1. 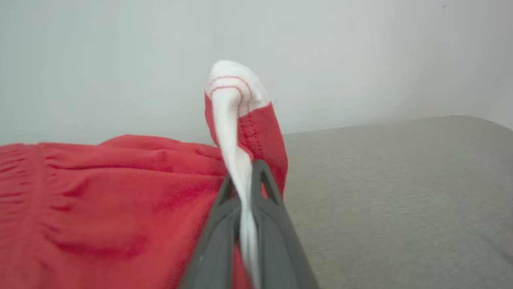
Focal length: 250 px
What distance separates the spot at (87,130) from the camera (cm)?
39 cm.

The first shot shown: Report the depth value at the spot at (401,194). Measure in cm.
The camera is 29 cm from the spot at (401,194).

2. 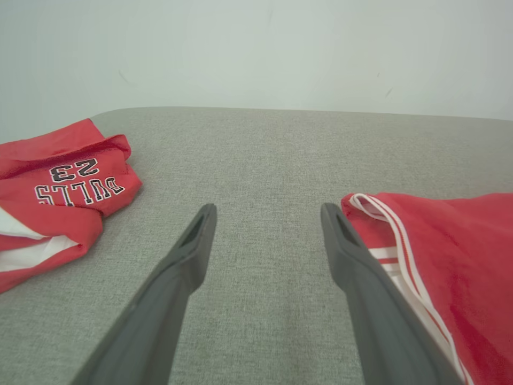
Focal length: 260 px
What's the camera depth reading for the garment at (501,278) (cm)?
Looks like 14 cm.

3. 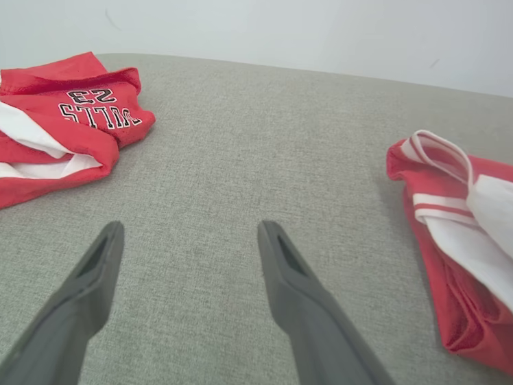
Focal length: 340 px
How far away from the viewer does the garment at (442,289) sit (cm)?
Approximately 20 cm.

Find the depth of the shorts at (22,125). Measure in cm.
21 cm from the camera.

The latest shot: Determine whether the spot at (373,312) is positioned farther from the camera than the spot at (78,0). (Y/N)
N

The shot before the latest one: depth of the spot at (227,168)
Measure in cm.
I'd estimate 27 cm.

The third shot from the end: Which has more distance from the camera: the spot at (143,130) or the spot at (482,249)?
The spot at (143,130), I'd say.

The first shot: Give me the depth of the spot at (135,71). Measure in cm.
Approximately 38 cm.

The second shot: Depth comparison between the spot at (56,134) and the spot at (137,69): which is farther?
the spot at (137,69)

